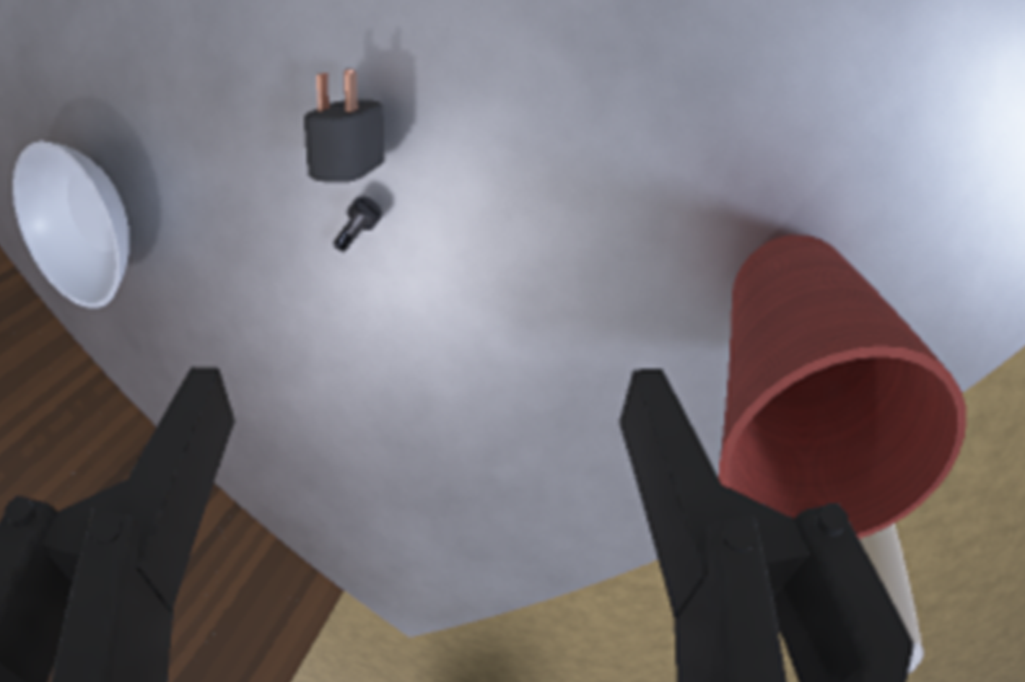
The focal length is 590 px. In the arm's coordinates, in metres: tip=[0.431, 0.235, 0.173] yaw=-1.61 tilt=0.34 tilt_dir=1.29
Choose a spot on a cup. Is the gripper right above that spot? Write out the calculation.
Cup: pixel (836, 413)
Spot straight below the gripper: (562, 154)
Offset right in the image ≈ 0.124 m
Offset up in the image ≈ -0.068 m
Image right, in the arm's axes = (cos(yaw), sin(yaw)) = (cos(-1.61), sin(-1.61)) = (-0.039, -0.999)
Image up, in the arm's axes = (-sin(yaw), cos(yaw)) = (0.999, -0.039)
Move = offset right × image right + offset up × image up = 0.124 × (-0.039, -0.999) + (-0.068) × (0.999, -0.039) = (-0.073, -0.121) m
Goal = tip + move = (0.431, 0.235) + (-0.073, -0.121) = (0.358, 0.114) m
Distance to move = √((-0.073)² + (-0.121)²) = 0.141 m
Lined up (within 0.02 m)? 0.141 ≥ 0.02, so no
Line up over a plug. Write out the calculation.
Plug: pixel (343, 133)
Spot straight below the gripper: (562, 154)
Offset right in the image ≈ -0.076 m
Offset up in the image ≈ 0.010 m
Image right, in the arm's axes = (cos(yaw), sin(yaw)) = (cos(-1.61), sin(-1.61)) = (-0.039, -0.999)
Image up, in the arm's axes = (-sin(yaw), cos(yaw)) = (0.999, -0.039)
Move = offset right × image right + offset up × image up = -0.076 × (-0.039, -0.999) + 0.010 × (0.999, -0.039) = (0.013, 0.076) m
Goal = tip + move = (0.431, 0.235) + (0.013, 0.076) = (0.444, 0.311) m
Distance to move = √(0.013² + 0.076²) = 0.077 m
Lined up before moving (within 0.02 m)? 0.077 ≥ 0.02, so no
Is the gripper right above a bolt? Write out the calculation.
Bolt: pixel (359, 219)
Spot straight below the gripper: (562, 154)
Offset right in the image ≈ -0.083 m
Offset up in the image ≈ -0.033 m
Image right, in the arm's axes = (cos(yaw), sin(yaw)) = (cos(-1.61), sin(-1.61)) = (-0.039, -0.999)
Image up, in the arm's axes = (-sin(yaw), cos(yaw)) = (0.999, -0.039)
Move = offset right × image right + offset up × image up = -0.083 × (-0.039, -0.999) + (-0.033) × (0.999, -0.039) = (-0.030, 0.084) m
Goal = tip + move = (0.431, 0.235) + (-0.030, 0.084) = (0.401, 0.319) m
Distance to move = √((-0.030)² + 0.084²) = 0.089 m
Lined up (within 0.02 m)? 0.089 ≥ 0.02, so no
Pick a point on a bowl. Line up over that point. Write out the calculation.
Bowl: pixel (71, 221)
Spot straight below the gripper: (562, 154)
Offset right in the image ≈ -0.312 m
Offset up in the image ≈ -0.067 m
Image right, in the arm's axes = (cos(yaw), sin(yaw)) = (cos(-1.61), sin(-1.61)) = (-0.039, -0.999)
Image up, in the arm's axes = (-sin(yaw), cos(yaw)) = (0.999, -0.039)
Move = offset right × image right + offset up × image up = -0.312 × (-0.039, -0.999) + (-0.067) × (0.999, -0.039) = (-0.055, 0.314) m
Goal = tip + move = (0.431, 0.235) + (-0.055, 0.314) = (0.376, 0.549) m
Distance to move = √((-0.055)² + 0.314²) = 0.319 m
Lined up before moving (within 0.02 m)? 0.319 ≥ 0.02, so no
